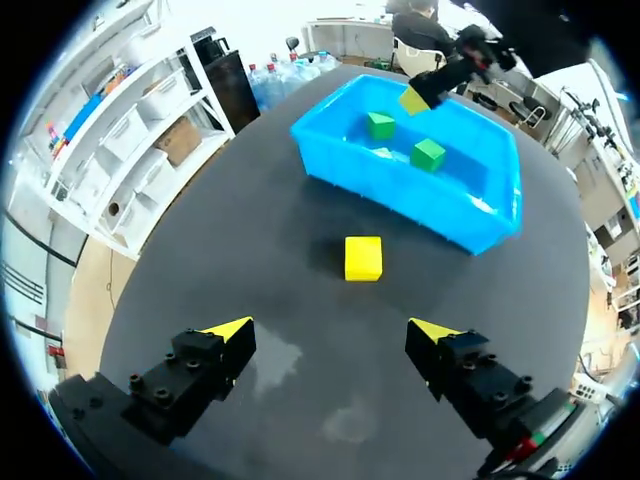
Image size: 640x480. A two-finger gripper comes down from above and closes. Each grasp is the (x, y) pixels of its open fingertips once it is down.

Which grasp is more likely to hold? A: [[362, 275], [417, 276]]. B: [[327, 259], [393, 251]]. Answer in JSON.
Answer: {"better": "B", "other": "finger_hits_object"}

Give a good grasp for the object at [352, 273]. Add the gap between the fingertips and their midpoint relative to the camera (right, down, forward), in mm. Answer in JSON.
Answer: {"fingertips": [[333, 263], [389, 263]], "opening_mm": 52, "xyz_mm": [29, 17, 192]}

